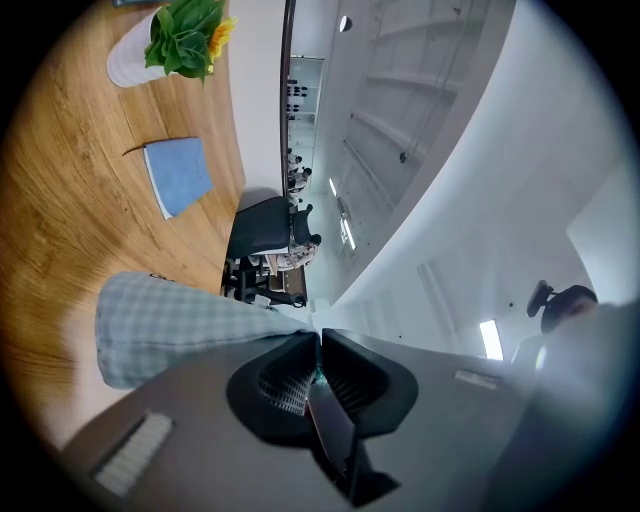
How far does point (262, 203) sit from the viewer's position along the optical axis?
823 millimetres

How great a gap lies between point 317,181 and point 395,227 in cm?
525.6

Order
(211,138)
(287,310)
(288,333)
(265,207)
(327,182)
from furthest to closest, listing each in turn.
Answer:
(327,182), (287,310), (265,207), (211,138), (288,333)

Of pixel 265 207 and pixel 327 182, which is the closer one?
pixel 265 207

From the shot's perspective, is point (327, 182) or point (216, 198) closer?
point (216, 198)

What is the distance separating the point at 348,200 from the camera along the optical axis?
5357 mm

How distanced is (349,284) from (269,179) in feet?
8.893

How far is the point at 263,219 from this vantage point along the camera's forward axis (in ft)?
3.057

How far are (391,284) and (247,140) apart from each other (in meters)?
3.942

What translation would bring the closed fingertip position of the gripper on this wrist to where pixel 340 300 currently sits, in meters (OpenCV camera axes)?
(0.570, 1.236, 3.796)

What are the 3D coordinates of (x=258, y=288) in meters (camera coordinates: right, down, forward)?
(-0.676, 0.405, 1.600)

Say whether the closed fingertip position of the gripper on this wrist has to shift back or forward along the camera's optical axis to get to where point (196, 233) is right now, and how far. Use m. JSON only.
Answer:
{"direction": "forward", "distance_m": 0.228}

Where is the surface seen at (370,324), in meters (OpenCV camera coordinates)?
(1.587, 2.222, 4.250)

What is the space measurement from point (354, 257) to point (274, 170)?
4.148 m

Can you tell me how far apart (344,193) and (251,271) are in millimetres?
5110

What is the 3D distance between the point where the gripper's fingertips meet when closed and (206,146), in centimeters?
55.9

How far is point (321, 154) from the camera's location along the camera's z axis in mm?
5330

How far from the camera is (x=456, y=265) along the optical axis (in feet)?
6.594

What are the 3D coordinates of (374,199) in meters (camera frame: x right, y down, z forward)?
(1.518, -1.450, 3.860)

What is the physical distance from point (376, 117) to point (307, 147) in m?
2.881

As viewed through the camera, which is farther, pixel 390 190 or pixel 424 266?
pixel 390 190

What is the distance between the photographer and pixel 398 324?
331.7cm

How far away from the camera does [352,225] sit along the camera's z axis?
517.7cm

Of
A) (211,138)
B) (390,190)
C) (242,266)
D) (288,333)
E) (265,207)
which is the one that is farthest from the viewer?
(390,190)

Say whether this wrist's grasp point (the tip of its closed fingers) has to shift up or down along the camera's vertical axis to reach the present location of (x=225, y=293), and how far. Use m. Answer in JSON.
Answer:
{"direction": "down", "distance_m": 0.507}

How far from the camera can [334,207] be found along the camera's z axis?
19.885 ft

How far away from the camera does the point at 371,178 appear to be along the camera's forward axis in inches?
152.31
